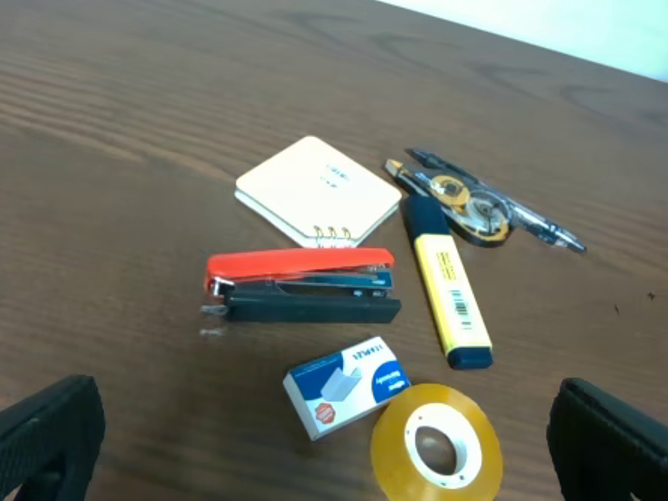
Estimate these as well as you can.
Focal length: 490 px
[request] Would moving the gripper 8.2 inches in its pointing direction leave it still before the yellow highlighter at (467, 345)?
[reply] no
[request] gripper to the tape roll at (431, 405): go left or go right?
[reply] Right, as far as I can tell.
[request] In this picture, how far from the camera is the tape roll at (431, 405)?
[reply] I'd estimate 9 inches.
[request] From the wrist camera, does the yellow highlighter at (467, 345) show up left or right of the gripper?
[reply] That's right.
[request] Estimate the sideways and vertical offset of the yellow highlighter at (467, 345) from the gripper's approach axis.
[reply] The gripper should go 3 inches right and 4 inches down.
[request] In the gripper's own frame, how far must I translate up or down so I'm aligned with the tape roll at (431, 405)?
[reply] The up/down offset of the tape roll at (431, 405) from the tool axis, in the tool frame, is 4 inches down.
